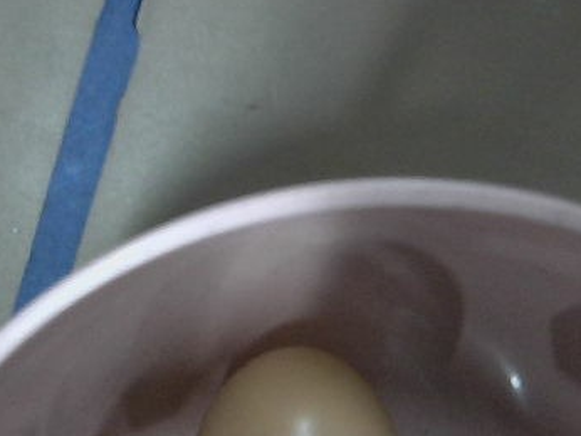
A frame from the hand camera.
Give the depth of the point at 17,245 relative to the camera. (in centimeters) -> Roughly 16.4cm.
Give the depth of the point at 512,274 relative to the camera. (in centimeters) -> Roughly 13.8cm.
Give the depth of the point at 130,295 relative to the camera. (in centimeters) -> Roughly 13.2cm.
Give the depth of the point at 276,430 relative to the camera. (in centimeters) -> Roughly 14.3cm.
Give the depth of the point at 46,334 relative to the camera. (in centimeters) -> Roughly 9.9cm.
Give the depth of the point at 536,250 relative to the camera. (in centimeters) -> Roughly 11.9cm.
